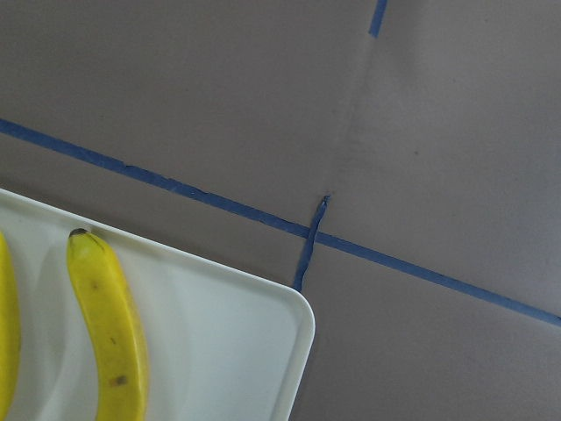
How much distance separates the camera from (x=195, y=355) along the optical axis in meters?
0.322

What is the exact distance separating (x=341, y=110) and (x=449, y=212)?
0.483ft

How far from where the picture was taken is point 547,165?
1.454 ft

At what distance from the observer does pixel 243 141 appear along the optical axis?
1.160 ft

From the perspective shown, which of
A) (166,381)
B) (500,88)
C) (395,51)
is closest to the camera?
(166,381)

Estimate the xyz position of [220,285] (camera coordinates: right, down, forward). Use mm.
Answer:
(-49, 59, 332)

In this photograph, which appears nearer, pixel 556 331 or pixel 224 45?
pixel 224 45

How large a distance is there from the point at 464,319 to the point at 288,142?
0.240m

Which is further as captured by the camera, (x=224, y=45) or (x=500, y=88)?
(x=500, y=88)

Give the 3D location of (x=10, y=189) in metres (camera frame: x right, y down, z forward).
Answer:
(-0.201, -0.018, 0.302)

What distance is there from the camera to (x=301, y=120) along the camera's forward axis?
0.370 metres

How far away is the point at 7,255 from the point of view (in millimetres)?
281

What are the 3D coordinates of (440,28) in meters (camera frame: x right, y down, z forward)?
(0.166, -0.192, 0.423)

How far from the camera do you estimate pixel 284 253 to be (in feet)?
1.158

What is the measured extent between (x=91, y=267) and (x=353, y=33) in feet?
1.025

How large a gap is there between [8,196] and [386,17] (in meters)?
0.371

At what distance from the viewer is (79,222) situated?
0.307 metres

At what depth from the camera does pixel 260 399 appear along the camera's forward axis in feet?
1.087

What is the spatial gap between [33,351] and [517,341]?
433mm

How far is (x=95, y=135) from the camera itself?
322 mm

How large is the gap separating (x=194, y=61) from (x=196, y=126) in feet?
0.187

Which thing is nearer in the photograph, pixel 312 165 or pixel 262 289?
pixel 262 289

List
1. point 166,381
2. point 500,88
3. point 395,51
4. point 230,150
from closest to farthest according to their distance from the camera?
point 166,381 < point 230,150 < point 395,51 < point 500,88
